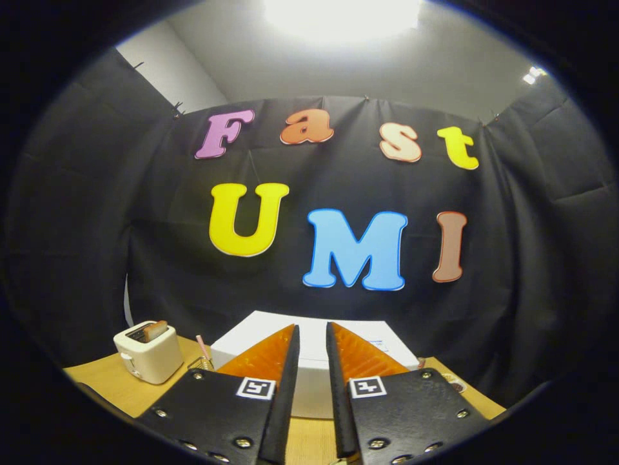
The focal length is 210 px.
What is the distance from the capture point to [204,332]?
0.675 metres

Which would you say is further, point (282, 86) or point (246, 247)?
point (282, 86)

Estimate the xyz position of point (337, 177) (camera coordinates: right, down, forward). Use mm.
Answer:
(98, -225, 721)

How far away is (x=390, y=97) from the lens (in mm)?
1478

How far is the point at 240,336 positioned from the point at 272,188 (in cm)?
55.8

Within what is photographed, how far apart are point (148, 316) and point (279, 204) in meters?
0.838

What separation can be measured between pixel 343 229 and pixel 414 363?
1.645 ft

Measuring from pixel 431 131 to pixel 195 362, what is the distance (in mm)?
1412

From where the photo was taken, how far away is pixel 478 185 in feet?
2.166

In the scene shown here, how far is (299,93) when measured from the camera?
1.638 metres

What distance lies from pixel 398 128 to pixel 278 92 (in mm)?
1549

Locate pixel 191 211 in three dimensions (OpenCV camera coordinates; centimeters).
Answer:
(-46.1, -9.8, 73.5)

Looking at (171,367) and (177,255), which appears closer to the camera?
(171,367)

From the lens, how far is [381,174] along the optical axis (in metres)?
0.707

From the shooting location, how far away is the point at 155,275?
0.704 meters

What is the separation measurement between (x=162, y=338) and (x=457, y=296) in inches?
38.86

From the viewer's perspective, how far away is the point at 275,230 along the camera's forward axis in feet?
2.319

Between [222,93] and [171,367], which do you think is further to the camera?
[222,93]

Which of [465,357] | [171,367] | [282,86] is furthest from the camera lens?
[282,86]

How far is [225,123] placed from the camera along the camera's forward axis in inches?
32.33

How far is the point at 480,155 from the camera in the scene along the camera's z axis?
2.244ft

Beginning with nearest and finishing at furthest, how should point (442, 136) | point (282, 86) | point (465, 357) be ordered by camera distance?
point (465, 357)
point (442, 136)
point (282, 86)

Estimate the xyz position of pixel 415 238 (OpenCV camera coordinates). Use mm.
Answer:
(359, 21, 653)
